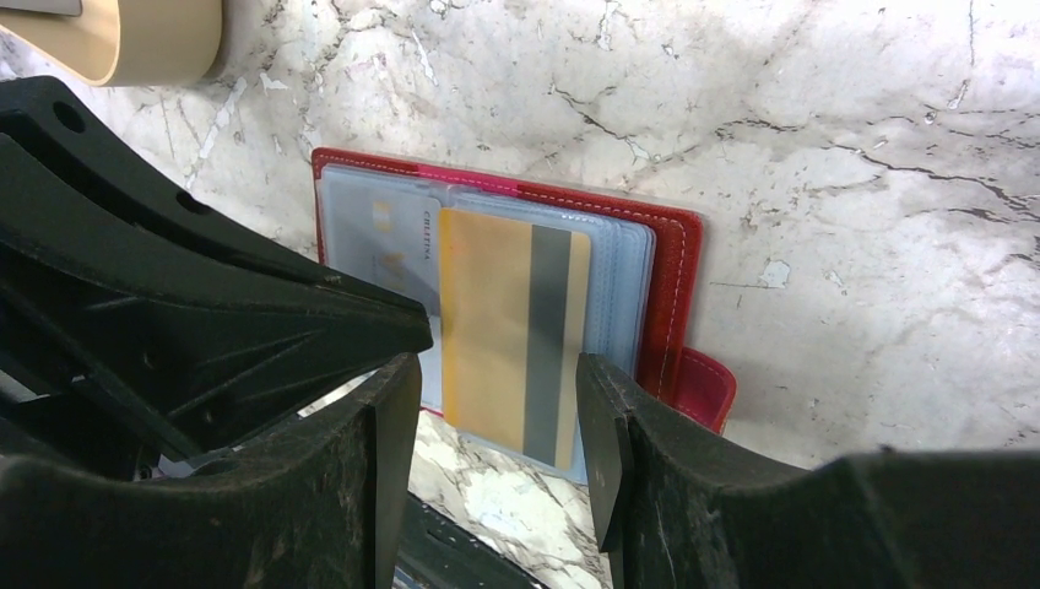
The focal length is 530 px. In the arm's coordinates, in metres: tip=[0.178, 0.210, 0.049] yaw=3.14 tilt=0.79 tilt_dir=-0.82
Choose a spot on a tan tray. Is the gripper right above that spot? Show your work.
Tan tray: pixel (139, 42)
Where the gripper would land: (541, 337)
Gap right in the image ≈ -0.162 m
Gap up in the image ≈ 0.093 m
Image right, in the arm's axes = (cos(yaw), sin(yaw)) = (cos(3.14), sin(3.14)) = (-1.000, 0.002)
Image up, in the arm's axes = (-sin(yaw), cos(yaw)) = (-0.002, -1.000)
Move = gap right × image right + gap up × image up = -0.162 × (-1.000, 0.002) + 0.093 × (-0.002, -1.000) = (0.162, -0.093) m
New position = tip + move = (0.178, 0.210) + (0.162, -0.093) = (0.340, 0.117) m
Length of the move = √(0.162² + (-0.093)²) = 0.187 m
Lined up (within 0.02 m)? 0.187 ≥ 0.02, so no
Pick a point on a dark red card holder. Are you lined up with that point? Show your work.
Dark red card holder: pixel (681, 374)
Where the gripper would land: (541, 337)
Gap right in the image ≈ 0.040 m
Gap up in the image ≈ -0.008 m
Image right, in the arm's axes = (cos(yaw), sin(yaw)) = (cos(3.14), sin(3.14)) = (-1.000, 0.002)
Image up, in the arm's axes = (-sin(yaw), cos(yaw)) = (-0.002, -1.000)
Move = gap right × image right + gap up × image up = 0.040 × (-1.000, 0.002) + (-0.008) × (-0.002, -1.000) = (-0.040, 0.008) m
New position = tip + move = (0.178, 0.210) + (-0.040, 0.008) = (0.138, 0.218) m
Length of the move = √((-0.040)² + 0.008²) = 0.041 m
Lined up (within 0.02 m)? 0.041 ≥ 0.02, so no
